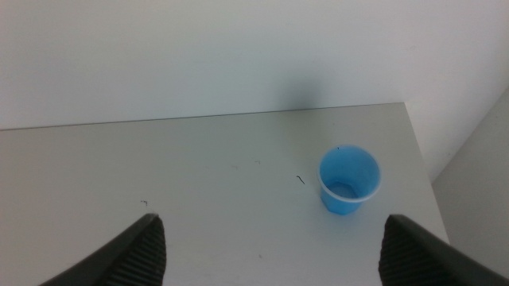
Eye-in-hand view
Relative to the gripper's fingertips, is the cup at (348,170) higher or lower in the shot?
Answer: The cup at (348,170) is higher in the shot.
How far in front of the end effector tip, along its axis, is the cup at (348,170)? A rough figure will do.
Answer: Looks like 0.31 meters.
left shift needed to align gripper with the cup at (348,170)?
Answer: Nope
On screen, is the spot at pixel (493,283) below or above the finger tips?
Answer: In the image, the spot at pixel (493,283) is below the finger tips.
